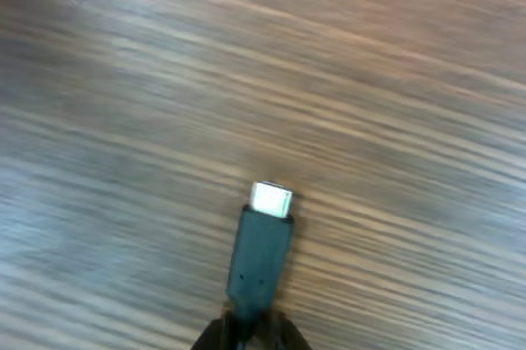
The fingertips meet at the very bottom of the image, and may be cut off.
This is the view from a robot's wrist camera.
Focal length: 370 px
In this picture, how far from the camera is the charger at x=259, y=259?
87 millimetres
Looking through the wrist camera, do I go up or down to face the charger at x=259, y=259 head-on?
Up
